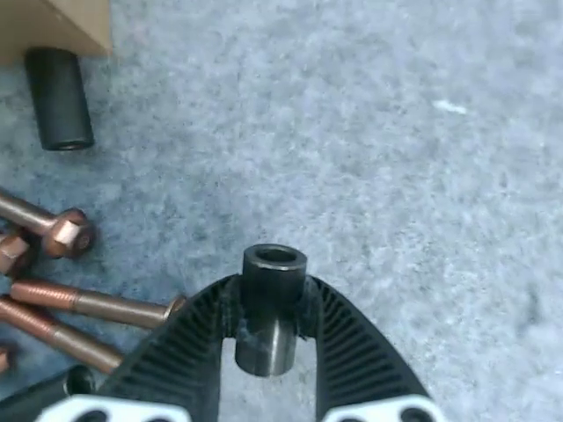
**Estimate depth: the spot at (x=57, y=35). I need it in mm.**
133 mm

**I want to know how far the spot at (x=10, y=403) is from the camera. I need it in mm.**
148 mm

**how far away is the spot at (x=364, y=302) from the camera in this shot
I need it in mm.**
156 mm

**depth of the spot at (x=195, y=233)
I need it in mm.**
157 mm

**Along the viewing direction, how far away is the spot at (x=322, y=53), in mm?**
154 mm

